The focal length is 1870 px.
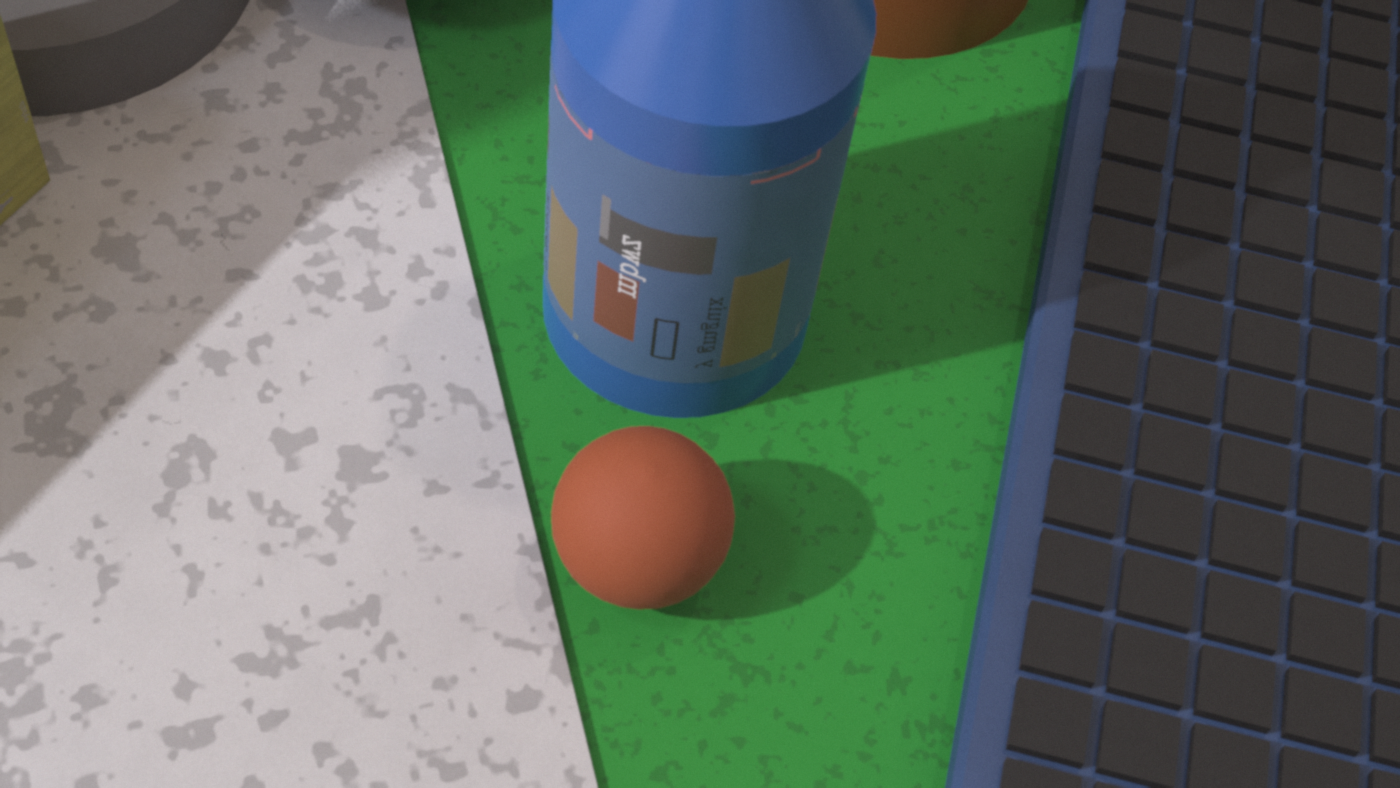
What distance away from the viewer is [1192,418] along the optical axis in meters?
0.441

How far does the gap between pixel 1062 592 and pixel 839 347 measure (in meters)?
0.088

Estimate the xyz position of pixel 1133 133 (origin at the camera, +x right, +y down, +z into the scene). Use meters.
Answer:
(0.113, -0.068, 0.489)

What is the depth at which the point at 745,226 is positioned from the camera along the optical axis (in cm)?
38.9

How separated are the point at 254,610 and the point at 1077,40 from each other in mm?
280

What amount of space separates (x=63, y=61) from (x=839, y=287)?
0.201 m

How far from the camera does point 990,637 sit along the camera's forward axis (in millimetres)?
405

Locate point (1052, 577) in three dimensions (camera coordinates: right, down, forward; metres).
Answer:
(0.078, 0.040, 0.412)

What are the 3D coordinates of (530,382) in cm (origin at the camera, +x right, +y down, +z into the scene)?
(-4.1, -0.3, 44.8)

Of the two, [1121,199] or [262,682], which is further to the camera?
[1121,199]

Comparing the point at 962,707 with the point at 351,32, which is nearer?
the point at 962,707

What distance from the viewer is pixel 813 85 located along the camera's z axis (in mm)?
365

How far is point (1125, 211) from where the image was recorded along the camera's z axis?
0.473 meters

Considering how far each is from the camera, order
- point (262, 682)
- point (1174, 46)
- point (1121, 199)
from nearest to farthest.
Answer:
point (262, 682) < point (1121, 199) < point (1174, 46)

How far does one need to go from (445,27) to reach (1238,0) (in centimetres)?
22.0

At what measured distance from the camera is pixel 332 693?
1.302ft

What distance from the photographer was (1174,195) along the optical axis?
0.478m

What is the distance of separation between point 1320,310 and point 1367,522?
2.37 inches

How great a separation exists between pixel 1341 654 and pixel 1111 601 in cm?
5.0

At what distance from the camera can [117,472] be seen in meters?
0.422

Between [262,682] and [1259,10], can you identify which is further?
[1259,10]

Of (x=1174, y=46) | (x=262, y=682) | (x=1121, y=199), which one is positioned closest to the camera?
(x=262, y=682)

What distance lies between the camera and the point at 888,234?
19.06 inches
